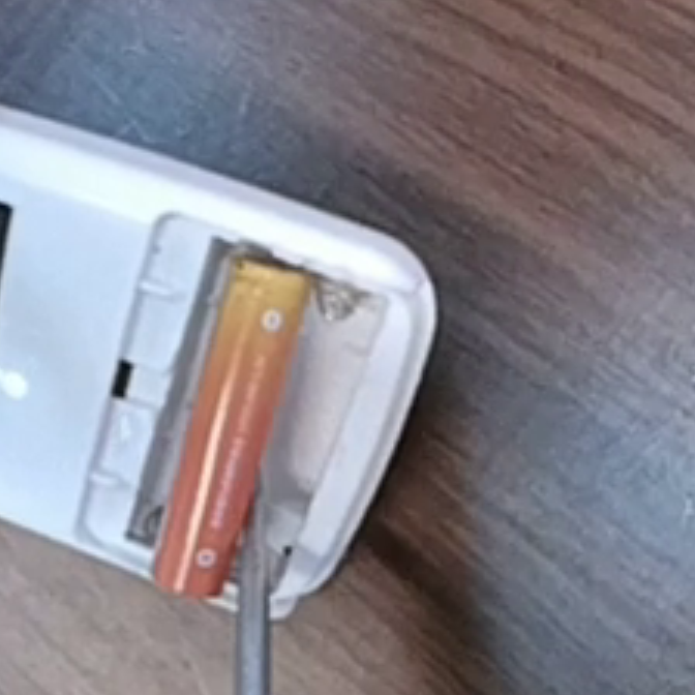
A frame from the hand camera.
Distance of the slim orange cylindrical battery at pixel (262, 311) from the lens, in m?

0.120 meters

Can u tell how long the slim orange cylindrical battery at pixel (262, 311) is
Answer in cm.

4.2 centimeters

